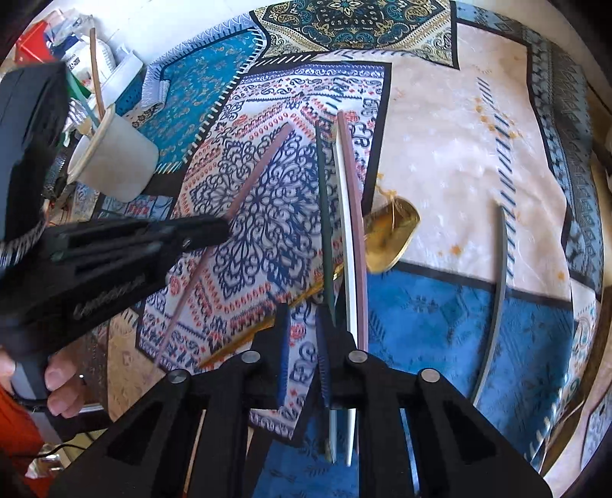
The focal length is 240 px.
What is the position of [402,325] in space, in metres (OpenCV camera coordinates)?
(0.060, 0.042, 0.123)

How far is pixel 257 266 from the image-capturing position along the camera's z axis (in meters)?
0.159

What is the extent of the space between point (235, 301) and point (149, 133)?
289 mm

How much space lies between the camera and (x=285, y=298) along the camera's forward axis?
0.485 ft

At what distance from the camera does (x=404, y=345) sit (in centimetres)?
12.0

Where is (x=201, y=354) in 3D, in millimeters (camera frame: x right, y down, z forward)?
(-74, 77, 157)

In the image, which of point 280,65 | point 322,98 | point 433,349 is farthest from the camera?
point 280,65

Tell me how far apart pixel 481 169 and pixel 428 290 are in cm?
9.8

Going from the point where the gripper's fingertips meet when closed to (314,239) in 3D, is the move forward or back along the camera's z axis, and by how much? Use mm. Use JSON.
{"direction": "forward", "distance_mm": 21}

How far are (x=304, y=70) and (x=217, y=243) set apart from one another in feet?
0.649

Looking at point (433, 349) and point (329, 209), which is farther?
point (329, 209)

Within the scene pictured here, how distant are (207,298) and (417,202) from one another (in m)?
0.162

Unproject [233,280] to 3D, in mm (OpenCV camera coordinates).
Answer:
(-46, 19, 162)

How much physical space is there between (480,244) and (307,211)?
0.118m

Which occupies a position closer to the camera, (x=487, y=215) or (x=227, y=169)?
(x=487, y=215)

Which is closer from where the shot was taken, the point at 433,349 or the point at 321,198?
the point at 433,349

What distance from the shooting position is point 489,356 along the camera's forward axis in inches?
3.86

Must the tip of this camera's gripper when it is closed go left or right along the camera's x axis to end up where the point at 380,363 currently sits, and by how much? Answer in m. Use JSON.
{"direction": "right", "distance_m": 0.027}

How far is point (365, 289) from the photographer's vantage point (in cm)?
12.6

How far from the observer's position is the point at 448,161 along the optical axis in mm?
132

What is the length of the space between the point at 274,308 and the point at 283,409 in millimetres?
70

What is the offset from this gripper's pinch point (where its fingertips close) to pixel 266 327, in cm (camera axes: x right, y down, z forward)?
(-2.3, 1.2, 1.9)

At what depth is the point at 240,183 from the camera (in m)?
0.181

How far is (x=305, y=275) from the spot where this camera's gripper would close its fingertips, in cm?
2.9

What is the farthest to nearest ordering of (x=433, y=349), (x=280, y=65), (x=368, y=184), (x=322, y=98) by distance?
(x=280, y=65), (x=322, y=98), (x=368, y=184), (x=433, y=349)

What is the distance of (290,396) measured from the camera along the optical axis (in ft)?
0.432

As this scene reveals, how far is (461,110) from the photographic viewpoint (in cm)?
13.4
